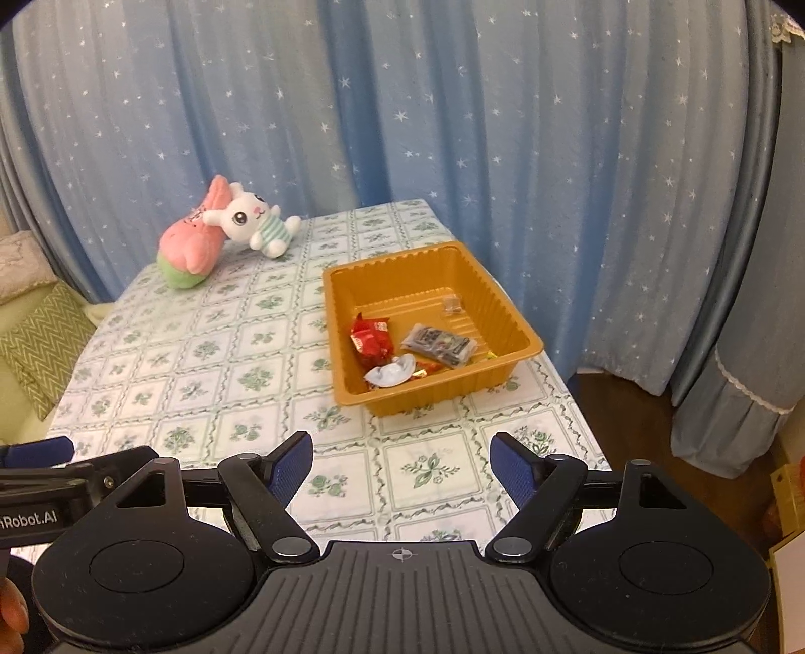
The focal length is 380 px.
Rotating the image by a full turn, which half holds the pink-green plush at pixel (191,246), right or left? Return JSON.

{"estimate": "left"}

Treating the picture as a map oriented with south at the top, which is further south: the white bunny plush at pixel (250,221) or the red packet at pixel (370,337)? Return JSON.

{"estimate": "the white bunny plush"}

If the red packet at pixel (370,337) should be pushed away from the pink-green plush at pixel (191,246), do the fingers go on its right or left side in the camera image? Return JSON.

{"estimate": "left"}

